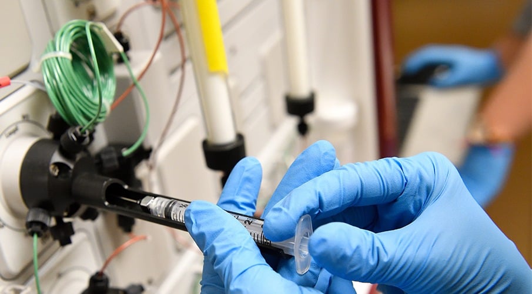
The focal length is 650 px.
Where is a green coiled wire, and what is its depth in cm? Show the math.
Pixel: (83, 77)
Endpoints: (60, 29), (124, 156)
Span in pixels = √((124 - 60)² + (156 - 29)²) = 142 px
Real span ≈ 8.2 cm
Distance = focal length × real span / span in pixels = 650 × 8.2 / 142 = 37.5 cm
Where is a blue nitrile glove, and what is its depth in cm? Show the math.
Pixel: (457, 64)
Endpoints: (406, 60), (502, 70)
Span in pixels = √((502 - 406)² + (70 - 60)²) = 97 px
Real span ≈ 14.2 cm
Distance = focal length × real span / span in pixels = 650 × 14.2 / 97 = 95.2 cm
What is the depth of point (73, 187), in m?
0.376
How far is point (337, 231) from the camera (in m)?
0.316
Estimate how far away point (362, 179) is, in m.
0.349
